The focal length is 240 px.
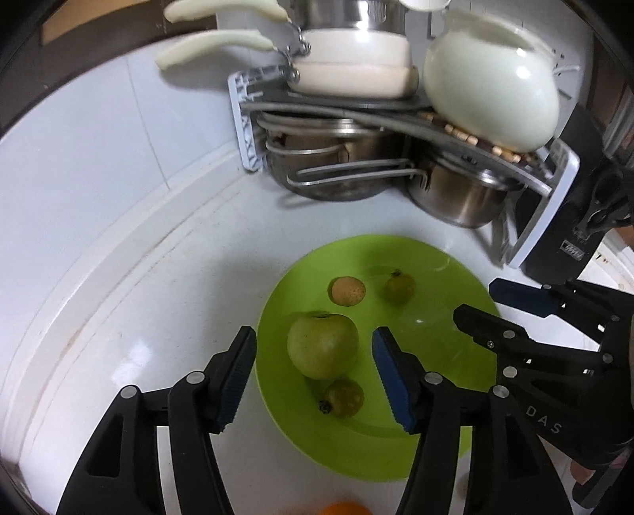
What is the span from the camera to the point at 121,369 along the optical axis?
6.82 inches

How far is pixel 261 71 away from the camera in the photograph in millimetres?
249

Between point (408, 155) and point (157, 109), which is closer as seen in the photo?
point (157, 109)

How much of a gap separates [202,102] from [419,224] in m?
0.33

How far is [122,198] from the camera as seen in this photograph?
8.43 inches

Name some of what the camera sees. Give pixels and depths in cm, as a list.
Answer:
- green apple (322,346): 14.8 cm

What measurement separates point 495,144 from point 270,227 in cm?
26.2

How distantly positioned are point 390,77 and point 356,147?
0.300ft

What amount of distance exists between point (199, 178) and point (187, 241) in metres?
0.09

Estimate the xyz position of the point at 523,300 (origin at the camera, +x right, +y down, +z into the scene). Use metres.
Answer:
(0.141, 0.021, 0.118)

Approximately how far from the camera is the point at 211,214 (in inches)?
12.05

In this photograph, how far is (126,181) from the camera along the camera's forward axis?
0.687ft

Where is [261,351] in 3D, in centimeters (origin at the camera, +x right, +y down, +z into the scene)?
(-4.0, 6.2, 17.3)

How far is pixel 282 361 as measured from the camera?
172 millimetres

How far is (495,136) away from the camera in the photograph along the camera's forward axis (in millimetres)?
149

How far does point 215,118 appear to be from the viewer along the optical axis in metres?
0.27

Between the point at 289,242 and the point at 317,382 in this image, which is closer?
the point at 317,382

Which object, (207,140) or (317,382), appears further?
(207,140)
